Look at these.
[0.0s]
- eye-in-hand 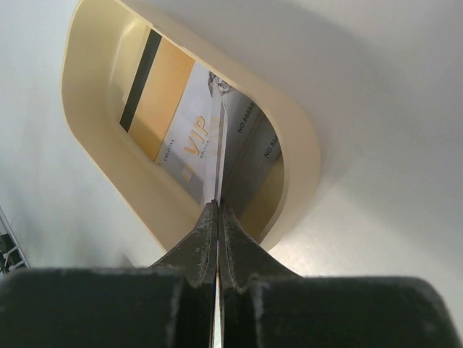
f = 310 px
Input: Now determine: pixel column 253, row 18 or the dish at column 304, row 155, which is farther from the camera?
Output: pixel column 253, row 18
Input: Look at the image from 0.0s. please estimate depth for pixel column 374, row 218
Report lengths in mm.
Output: 145
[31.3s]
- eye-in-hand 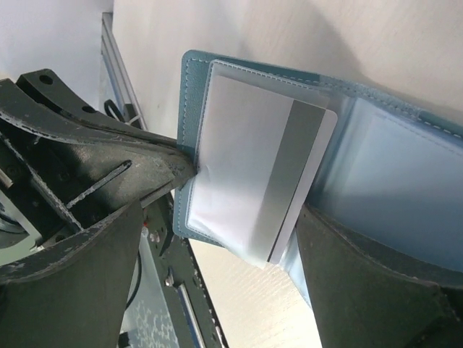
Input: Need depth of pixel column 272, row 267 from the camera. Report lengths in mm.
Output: 185
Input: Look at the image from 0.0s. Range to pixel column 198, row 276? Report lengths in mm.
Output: 68
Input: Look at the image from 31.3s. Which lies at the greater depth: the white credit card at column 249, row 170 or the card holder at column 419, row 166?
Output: white credit card
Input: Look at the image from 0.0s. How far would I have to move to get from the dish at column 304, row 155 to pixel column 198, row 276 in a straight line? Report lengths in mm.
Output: 89
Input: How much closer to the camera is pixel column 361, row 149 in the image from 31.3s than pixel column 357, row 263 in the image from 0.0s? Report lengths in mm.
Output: 38
